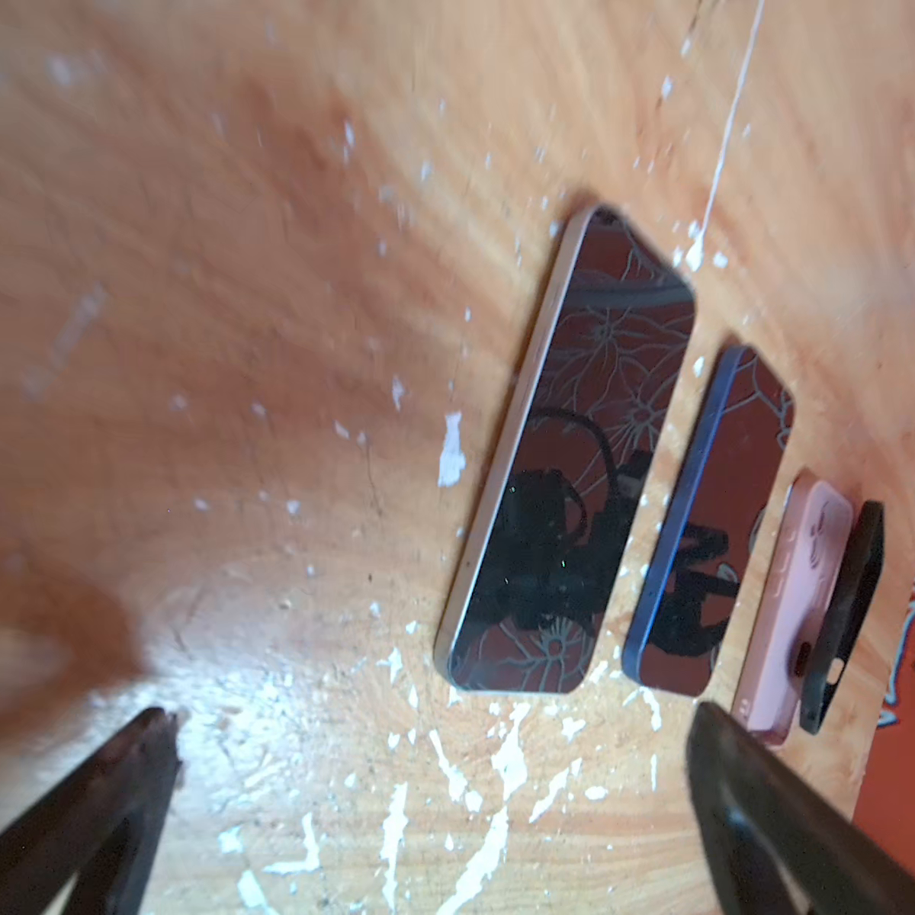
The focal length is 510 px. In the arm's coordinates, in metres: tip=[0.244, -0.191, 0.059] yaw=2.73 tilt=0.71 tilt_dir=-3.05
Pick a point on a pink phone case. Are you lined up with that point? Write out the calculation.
Pink phone case: at (820, 512)
Spot straight below the gripper: (317, 634)
Error right in the picture ≈ 0.314 m
Error up in the picture ≈ -0.020 m (measured parallel to the ground, though from here the point appears above the landing spot)
Picture right, in the arm's axes = (cos(yaw), sin(yaw)) = (cos(2.73), sin(2.73)) = (-0.916, 0.400)
Picture up, in the arm's axes = (-sin(yaw), cos(yaw)) = (-0.400, -0.916)
Move = error right × picture right + error up × picture up = 0.314 × (-0.916, 0.400) + (-0.020) × (-0.400, -0.916) = (-0.280, 0.144) m
New position = tip + move = (0.244, -0.191) + (-0.280, 0.144) = (-0.036, -0.047) m
Length of the move = √((-0.280)² + 0.144²) = 0.315 m
Lined up (within 0.02 m)? 0.315 ≥ 0.02, so no
